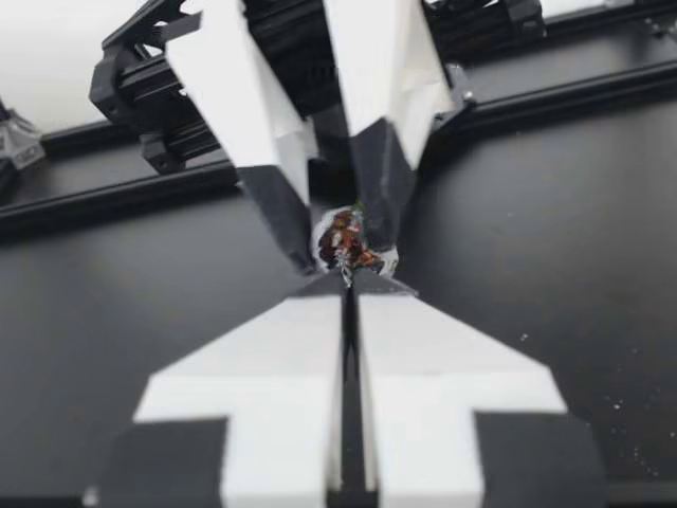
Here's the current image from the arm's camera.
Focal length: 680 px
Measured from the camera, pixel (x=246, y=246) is 55.6 centimetres away.
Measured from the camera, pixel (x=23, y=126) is 80.5 centimetres away.
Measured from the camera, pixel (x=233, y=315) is 48.9 centimetres away.
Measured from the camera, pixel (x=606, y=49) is 68.8 centimetres away.
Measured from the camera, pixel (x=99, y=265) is 58.5 centimetres away.
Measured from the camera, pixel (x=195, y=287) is 52.7 centimetres away.
